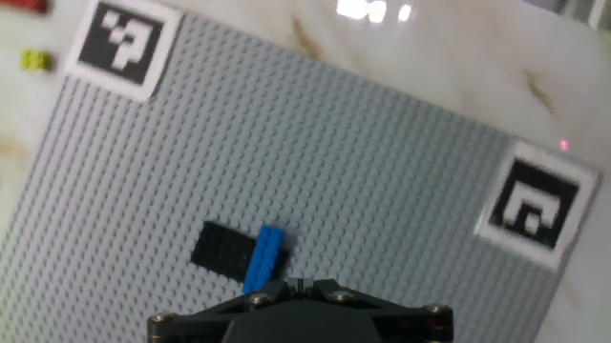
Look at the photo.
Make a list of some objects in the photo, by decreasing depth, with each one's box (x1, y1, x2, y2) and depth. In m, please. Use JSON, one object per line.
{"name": "black white square marker", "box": [66, 0, 182, 101], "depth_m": 0.307}
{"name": "black lego brick", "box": [191, 222, 256, 282], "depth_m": 0.307}
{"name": "gray lego baseplate", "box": [0, 14, 561, 343], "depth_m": 0.307}
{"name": "yellow lego brick", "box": [20, 49, 52, 72], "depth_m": 0.304}
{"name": "black white square marker", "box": [474, 141, 599, 270], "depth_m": 0.301}
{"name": "blue lego brick", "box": [242, 226, 284, 293], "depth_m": 0.298}

